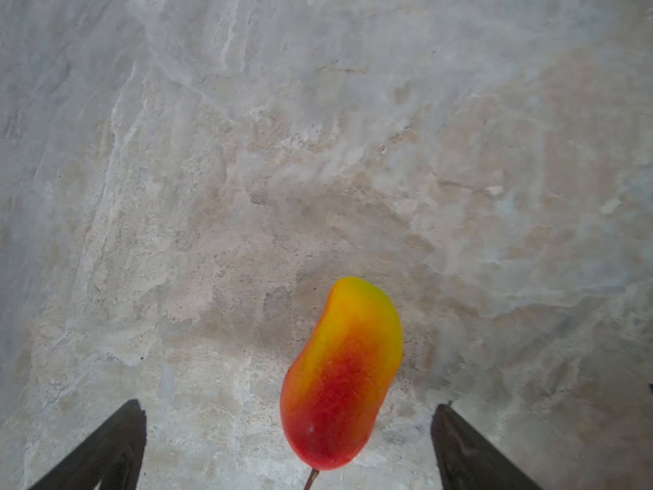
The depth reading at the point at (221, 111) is 196 millimetres.
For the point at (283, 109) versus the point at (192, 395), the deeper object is the point at (283, 109).
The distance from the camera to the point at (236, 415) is 151 millimetres.
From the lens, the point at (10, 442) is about 159 millimetres away.
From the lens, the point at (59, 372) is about 166 millimetres away.
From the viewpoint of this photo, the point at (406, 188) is 170 millimetres away.
